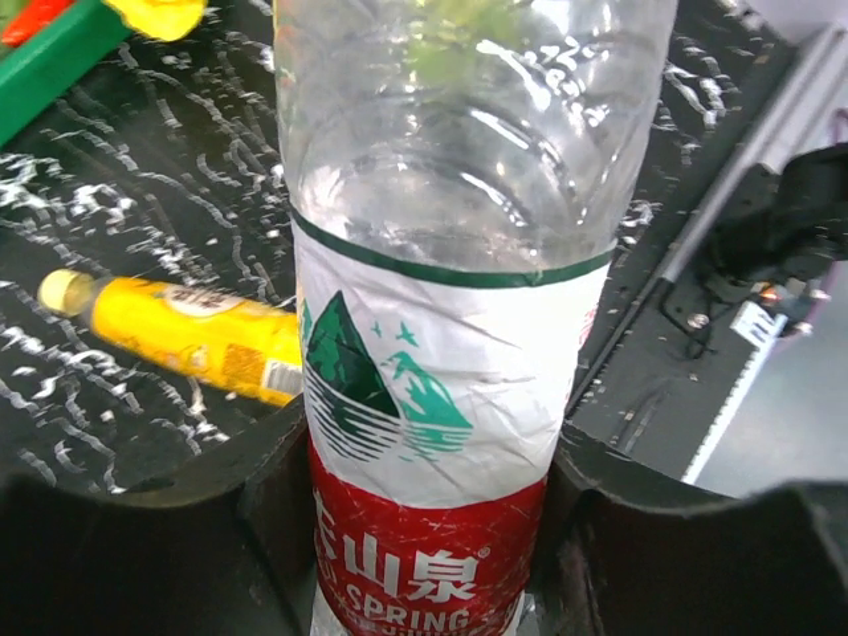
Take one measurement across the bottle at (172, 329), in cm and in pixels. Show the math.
True size ≈ 5.7 cm
Edge pixels: (162, 365), (185, 288)
Size in pixels = √((185 − 162)² + (365 − 288)²) = 80 px
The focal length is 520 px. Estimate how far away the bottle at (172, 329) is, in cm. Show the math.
Depth = focal length × true size / size in pixels = 520 × 5.7 / 80 = 37.0 cm
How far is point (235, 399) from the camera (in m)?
0.41
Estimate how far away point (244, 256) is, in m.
0.42
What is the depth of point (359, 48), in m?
0.06
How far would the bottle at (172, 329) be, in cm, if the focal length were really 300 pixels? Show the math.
Depth = focal length × true size / size in pixels = 300 × 5.7 / 80 = 21.4 cm
